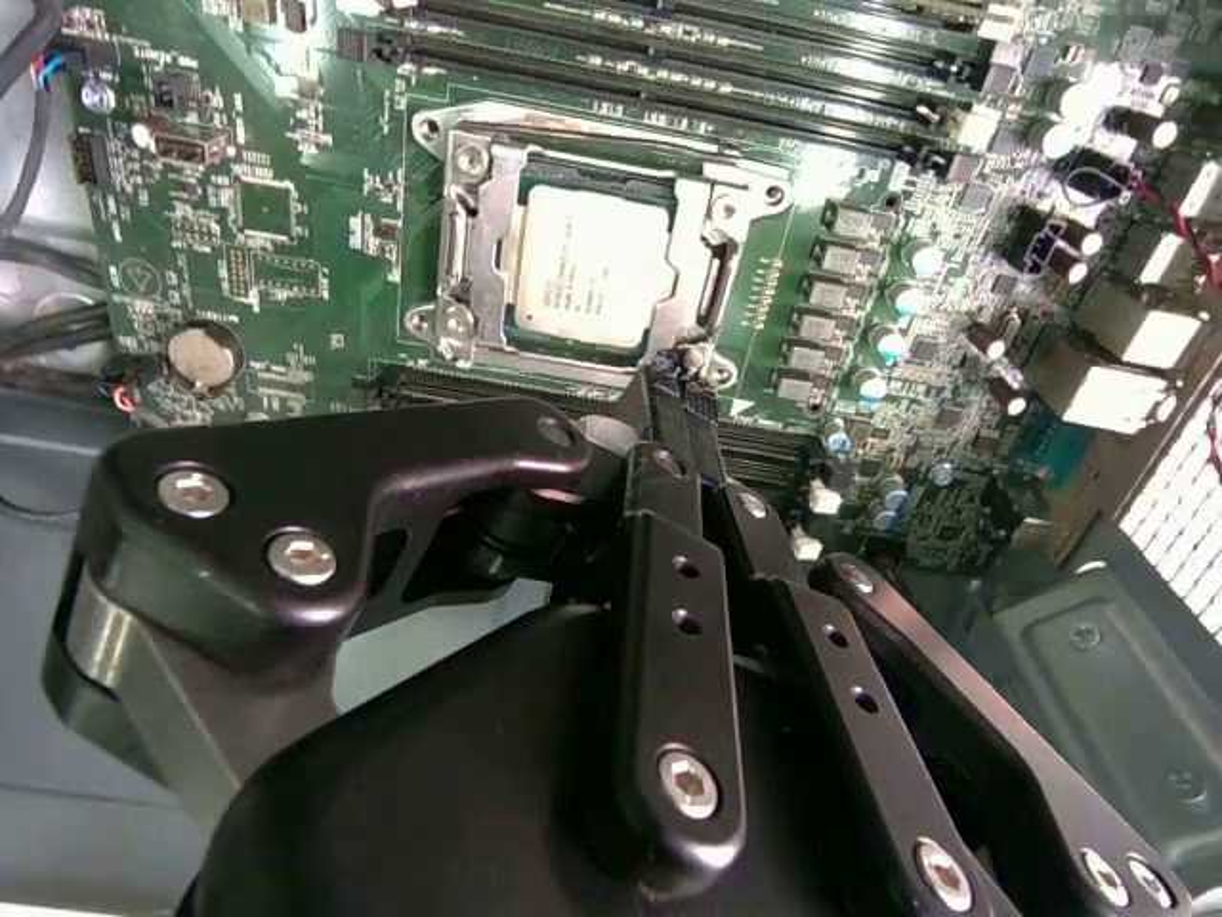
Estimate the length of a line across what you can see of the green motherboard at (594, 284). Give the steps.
Physical size ≈ 31.1 cm
Endpoints: (109, 284), (1200, 284)
Apparent size = 1200 - 109 = 1091 px
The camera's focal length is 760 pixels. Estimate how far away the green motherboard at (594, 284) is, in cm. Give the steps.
Depth = focal length * physical size / apparent size = 760 * 31.1 / 1091 = 21.7 cm
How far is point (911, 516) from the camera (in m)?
0.265
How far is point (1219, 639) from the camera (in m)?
0.179
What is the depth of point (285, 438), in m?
0.084
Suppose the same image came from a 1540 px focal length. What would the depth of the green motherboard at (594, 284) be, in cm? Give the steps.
Depth = focal length * physical size / apparent size = 1540 * 31.1 / 1091 = 43.9 cm
